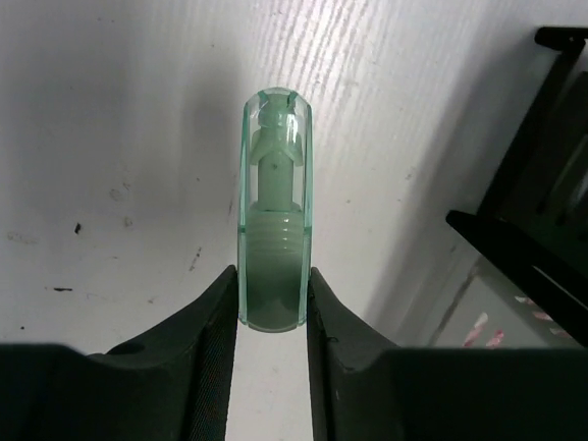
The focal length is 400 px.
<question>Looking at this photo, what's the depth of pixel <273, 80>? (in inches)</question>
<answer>7.2 in from the camera.</answer>
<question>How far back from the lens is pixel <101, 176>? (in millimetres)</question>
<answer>About 188 mm from the camera.</answer>
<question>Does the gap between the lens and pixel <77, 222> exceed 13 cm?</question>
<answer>yes</answer>
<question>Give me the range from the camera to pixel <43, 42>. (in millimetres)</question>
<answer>Roughly 161 mm from the viewpoint.</answer>
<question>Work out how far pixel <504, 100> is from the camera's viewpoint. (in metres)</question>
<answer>Depth: 0.207 m.</answer>
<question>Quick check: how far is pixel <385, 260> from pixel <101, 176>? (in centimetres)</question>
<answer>Roughly 16.2 cm.</answer>
